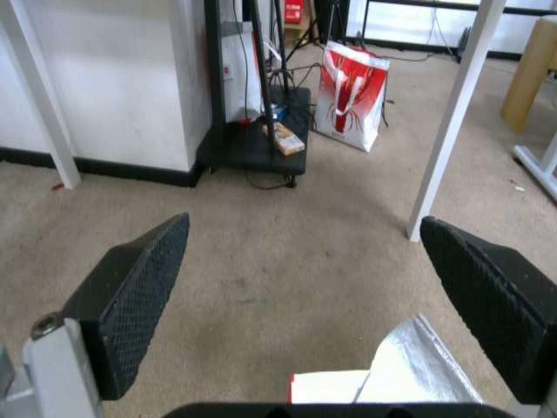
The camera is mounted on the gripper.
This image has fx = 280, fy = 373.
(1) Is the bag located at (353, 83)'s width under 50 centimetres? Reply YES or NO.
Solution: YES.
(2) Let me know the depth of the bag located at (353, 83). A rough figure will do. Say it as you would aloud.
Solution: One hundred eighteen centimetres.
